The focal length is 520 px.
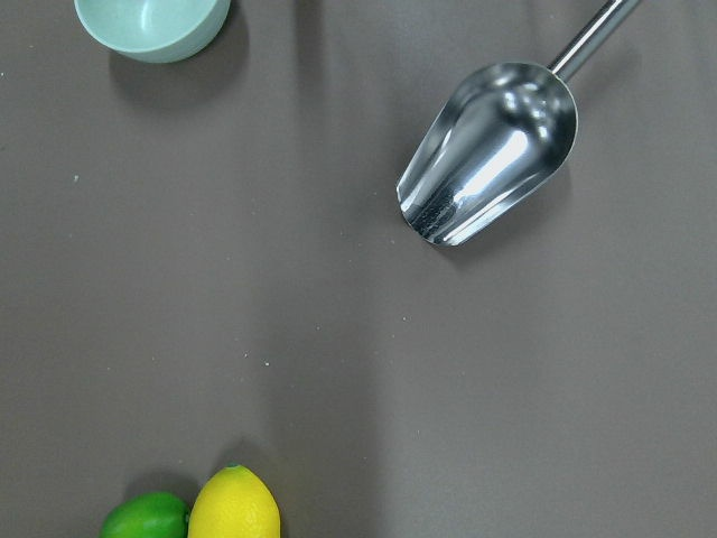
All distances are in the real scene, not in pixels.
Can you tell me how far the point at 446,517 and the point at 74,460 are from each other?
31.4 cm

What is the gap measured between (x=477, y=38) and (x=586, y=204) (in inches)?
6.56

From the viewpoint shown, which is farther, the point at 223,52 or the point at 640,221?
the point at 223,52

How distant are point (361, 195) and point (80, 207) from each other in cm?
25.8

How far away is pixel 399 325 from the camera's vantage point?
0.42m

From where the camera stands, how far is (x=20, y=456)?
0.45 meters

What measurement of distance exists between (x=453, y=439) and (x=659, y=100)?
1.030ft

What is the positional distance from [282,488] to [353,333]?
135mm

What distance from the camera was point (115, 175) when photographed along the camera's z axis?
47.0 cm

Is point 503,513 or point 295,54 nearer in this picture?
point 503,513

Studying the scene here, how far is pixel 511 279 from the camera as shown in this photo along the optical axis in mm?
410

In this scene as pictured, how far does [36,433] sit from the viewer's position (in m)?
0.45

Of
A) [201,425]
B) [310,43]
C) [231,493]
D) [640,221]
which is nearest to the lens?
[231,493]

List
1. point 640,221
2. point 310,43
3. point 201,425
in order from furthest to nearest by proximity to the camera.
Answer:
point 310,43
point 201,425
point 640,221

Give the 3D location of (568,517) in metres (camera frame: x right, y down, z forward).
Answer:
(0.154, 0.185, 0.383)

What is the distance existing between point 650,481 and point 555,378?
0.320 feet

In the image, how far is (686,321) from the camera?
0.39 m

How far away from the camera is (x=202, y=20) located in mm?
422

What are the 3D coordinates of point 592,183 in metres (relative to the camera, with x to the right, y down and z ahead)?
(0.184, -0.067, 0.410)

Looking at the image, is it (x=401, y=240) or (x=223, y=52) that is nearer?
(x=401, y=240)

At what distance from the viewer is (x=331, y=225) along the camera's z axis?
1.430 feet

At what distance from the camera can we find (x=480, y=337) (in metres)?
0.41

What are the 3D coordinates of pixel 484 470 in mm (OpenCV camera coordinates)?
(95, 155, 395)
